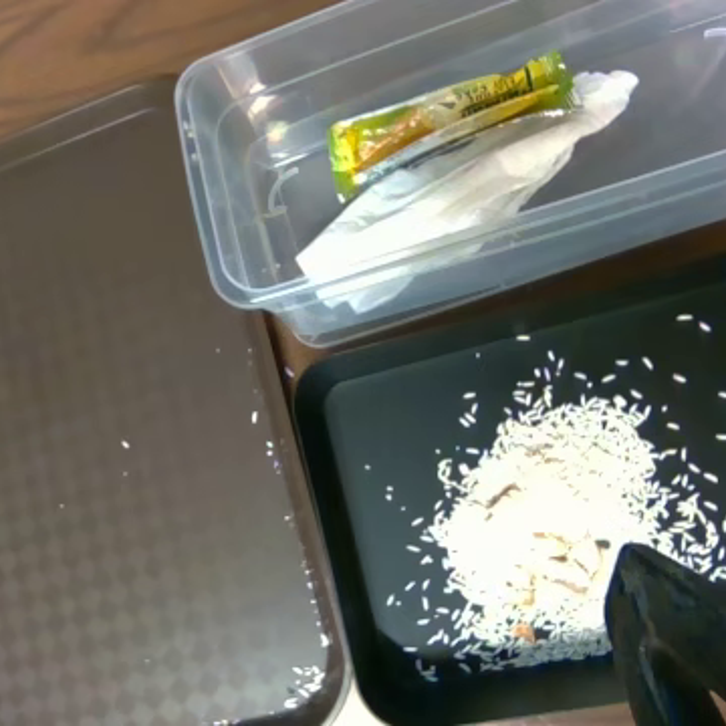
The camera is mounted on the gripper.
[request] What is the remaining forward travel for the fingers to reach the yellow-green wrapper @ (x=446, y=117)? Reply in plain English.
[reply] For the fingertips to be even with the yellow-green wrapper @ (x=446, y=117), the arm must advance 31.1 centimeters.
[request] Along the approach direction, how far must the gripper still advance to reach the napkin @ (x=446, y=192)? Reply in plain English.
[reply] The forward offset of the napkin @ (x=446, y=192) from the gripper's fingertips along the approach axis is 28.7 centimeters.
[request] Please give the horizontal and the vertical move that line up the jaws with the napkin @ (x=446, y=192). Reply in plain English.
[reply] To point right at the napkin @ (x=446, y=192), I need to shift 8.9 centimeters to the right and 0.7 centimeters up.
